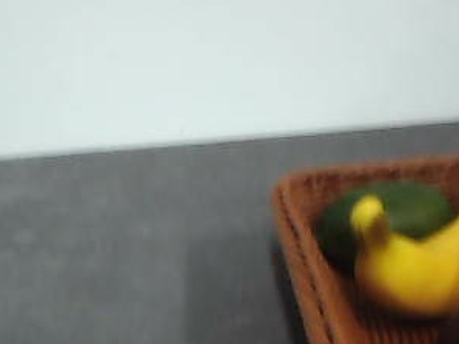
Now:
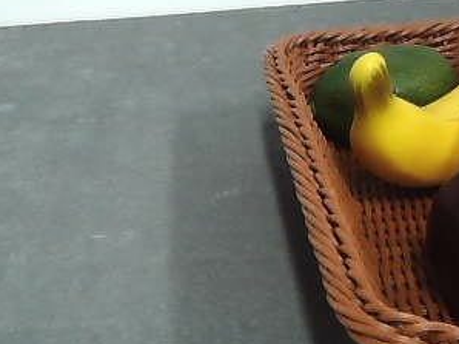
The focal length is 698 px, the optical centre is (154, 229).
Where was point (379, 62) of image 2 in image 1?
[377, 206]
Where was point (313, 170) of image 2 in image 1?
[320, 309]
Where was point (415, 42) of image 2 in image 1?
[413, 179]
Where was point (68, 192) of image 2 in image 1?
[85, 321]
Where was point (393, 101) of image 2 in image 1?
[393, 240]
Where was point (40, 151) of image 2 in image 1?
[59, 280]
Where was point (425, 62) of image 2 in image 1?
[424, 199]
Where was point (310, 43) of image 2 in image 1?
[314, 181]
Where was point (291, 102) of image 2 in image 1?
[297, 240]
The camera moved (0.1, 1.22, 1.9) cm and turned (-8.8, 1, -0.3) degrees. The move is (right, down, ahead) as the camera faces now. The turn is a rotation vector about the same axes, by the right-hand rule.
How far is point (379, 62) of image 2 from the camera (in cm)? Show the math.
In image 1: (377, 206)
Lens distortion: small
Without the rotation = (377, 206) rotated by (8.8, -1, 0.3) degrees = (368, 99)
Parallax in y = 99 - 62 = 37 px
Pixels from centre = 99 - 229 = -130 px
Depth = (focal length * move down - pixels from centre * move ahead) / parallax = (698 * 1.22 - (-130) * 1.9) / 37 = (851.56 - (-247)) / 37 = 1098.56 / 37 = 29.7 cm
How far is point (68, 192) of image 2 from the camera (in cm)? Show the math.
In image 1: (85, 321)
Lens distortion: small
Without the rotation = (85, 321) rotated by (8.8, -1, 0.3) degrees = (73, 213)
Parallax in y = 213 - 192 = 21 px
Pixels from centre = 213 - 229 = -16 px
Depth = (focal length * move down - pixels from centre * move ahead) / parallax = (698 * 1.22 - (-16) * 1.9) / 21 = (851.56 - (-30.4)) / 21 = 881.96 / 21 = 42.0 cm
